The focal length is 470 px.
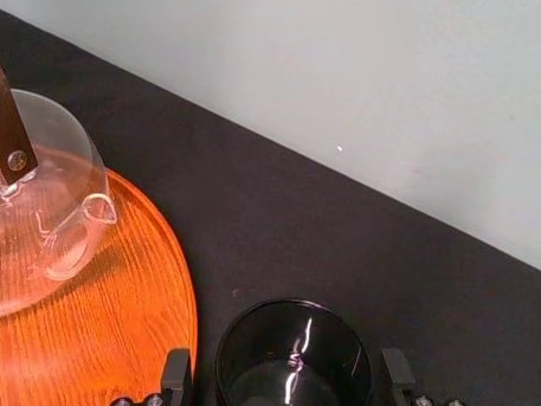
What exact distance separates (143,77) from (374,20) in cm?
25.9

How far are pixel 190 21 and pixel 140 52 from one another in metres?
0.084

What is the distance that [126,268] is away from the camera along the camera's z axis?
0.287 m

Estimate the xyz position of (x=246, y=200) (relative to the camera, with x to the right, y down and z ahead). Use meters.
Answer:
(-0.017, -0.001, 0.342)

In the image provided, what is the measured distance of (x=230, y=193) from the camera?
13.65 inches

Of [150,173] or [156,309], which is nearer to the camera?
[156,309]

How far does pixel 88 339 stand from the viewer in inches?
9.90

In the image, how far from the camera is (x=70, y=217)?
222 mm

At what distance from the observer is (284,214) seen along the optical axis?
1.095 feet

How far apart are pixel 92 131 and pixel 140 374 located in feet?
0.756

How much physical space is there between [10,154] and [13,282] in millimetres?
70

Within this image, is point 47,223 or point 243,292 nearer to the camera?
point 47,223

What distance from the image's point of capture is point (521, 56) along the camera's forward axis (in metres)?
0.252

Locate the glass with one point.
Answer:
(294, 372)

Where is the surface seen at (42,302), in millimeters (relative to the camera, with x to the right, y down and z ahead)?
(-133, 58, 267)

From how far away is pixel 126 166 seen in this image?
14.34 inches

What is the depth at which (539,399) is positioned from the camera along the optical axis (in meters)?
0.243

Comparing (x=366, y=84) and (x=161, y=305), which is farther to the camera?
(x=366, y=84)
